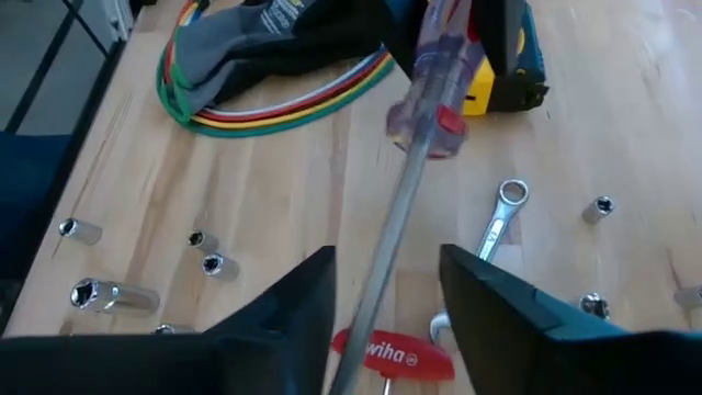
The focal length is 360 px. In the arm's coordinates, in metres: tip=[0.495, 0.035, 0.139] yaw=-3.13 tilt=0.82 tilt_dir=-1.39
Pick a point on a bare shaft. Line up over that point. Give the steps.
Bare shaft: pixel (400, 209)
Going straight down, the gripper lands at: (391, 259)
Gap right in the image ≈ 0.005 m
Gap up in the image ≈ 0.010 m
Image right, in the arm's axes = (cos(yaw), sin(yaw)) = (cos(-3.13), sin(-3.13)) = (-1.000, -0.012)
Image up, in the arm's axes = (-sin(yaw), cos(yaw)) = (0.012, -1.000)
Move = gap right × image right + gap up × image up = 0.005 × (-1.000, -0.012) + 0.010 × (0.012, -1.000) = (-0.005, -0.010) m
Goal = tip + move = (0.495, 0.035) + (-0.005, -0.010) = (0.490, 0.025) m
Length of the move = √((-0.005)² + (-0.010)²) = 0.011 m
Already lined up (within 0.02 m)? 0.011 < 0.02, so yes
